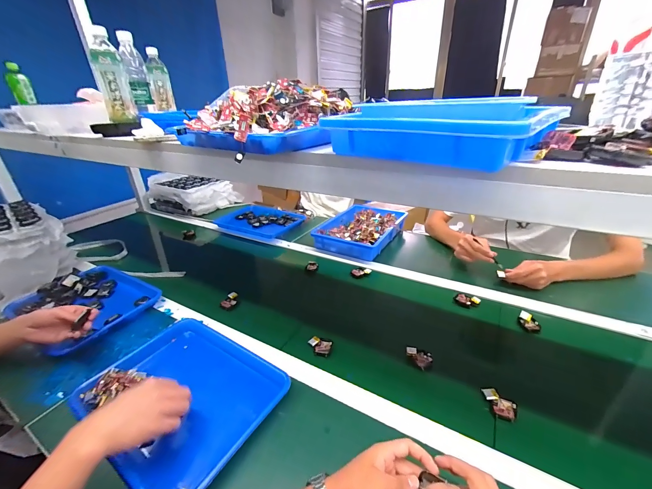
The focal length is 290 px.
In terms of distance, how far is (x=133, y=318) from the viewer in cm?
70.4

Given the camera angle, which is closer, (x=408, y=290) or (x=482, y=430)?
(x=482, y=430)

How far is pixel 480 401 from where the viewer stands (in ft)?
1.654

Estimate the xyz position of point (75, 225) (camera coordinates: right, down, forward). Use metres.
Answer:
(-1.405, -0.107, 1.626)

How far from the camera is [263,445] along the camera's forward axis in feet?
1.534

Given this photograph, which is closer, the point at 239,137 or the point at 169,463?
the point at 239,137

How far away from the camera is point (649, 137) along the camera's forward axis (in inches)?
10.94

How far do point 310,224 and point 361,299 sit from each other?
0.481 meters

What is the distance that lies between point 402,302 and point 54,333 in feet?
2.670

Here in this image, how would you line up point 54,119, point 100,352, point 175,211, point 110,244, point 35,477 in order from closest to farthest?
point 35,477 → point 100,352 → point 54,119 → point 110,244 → point 175,211

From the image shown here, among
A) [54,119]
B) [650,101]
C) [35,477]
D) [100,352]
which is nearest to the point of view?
[35,477]

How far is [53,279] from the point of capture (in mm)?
834

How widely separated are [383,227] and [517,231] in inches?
18.05

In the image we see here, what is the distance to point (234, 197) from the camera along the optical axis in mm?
1444

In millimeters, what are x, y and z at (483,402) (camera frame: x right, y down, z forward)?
(272, 272, 501)

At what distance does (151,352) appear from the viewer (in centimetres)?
61.6

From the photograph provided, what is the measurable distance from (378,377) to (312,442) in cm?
16.2

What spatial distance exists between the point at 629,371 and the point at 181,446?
3.158 feet

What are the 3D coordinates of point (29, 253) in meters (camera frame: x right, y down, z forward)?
(-0.808, 0.026, 0.793)

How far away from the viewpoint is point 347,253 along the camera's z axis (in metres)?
0.940

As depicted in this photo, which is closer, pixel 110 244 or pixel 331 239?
pixel 331 239

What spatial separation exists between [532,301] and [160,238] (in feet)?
5.067

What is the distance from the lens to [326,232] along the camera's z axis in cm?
101.2
